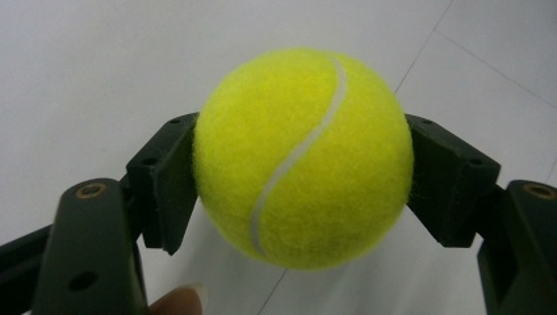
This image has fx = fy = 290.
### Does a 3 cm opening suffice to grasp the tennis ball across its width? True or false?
false

